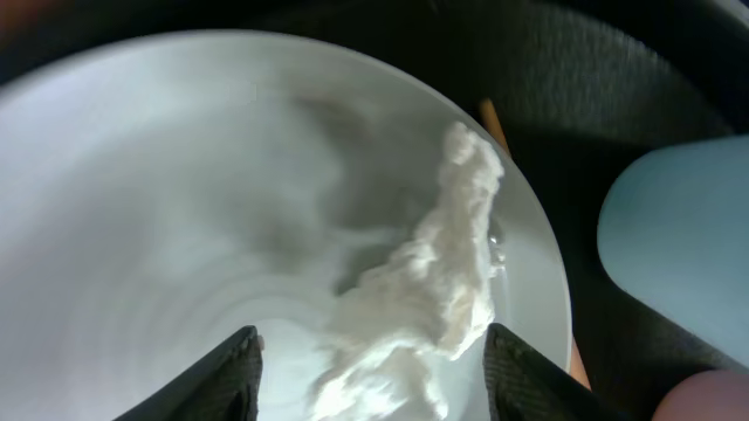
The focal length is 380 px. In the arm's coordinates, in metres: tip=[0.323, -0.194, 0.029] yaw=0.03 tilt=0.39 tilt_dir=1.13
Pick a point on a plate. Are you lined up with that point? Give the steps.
Plate: at (219, 156)
Spot straight below the gripper: (355, 304)
Error right in the image ≈ -0.042 m
Error up in the image ≈ 0.048 m
Image right, in the arm's axes = (cos(yaw), sin(yaw)) = (cos(0.03), sin(0.03)) = (1.000, 0.030)
Image up, in the arm's axes = (-sin(yaw), cos(yaw)) = (-0.030, 1.000)
Move = error right * image right + error up * image up = -0.042 * (1.000, 0.030) + 0.048 * (-0.030, 1.000) = (-0.043, 0.047) m
New position = tip + move = (0.323, -0.194) + (-0.043, 0.047) = (0.280, -0.147) m
Length of the move = sqrt((-0.043)^2 + 0.047^2) = 0.064 m
Lined up (within 0.02 m)? 0.064 >= 0.02, so no
